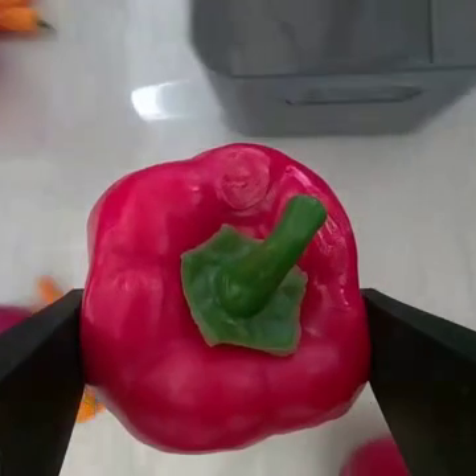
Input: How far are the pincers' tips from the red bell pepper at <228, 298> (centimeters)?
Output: Distance is 2.7cm.
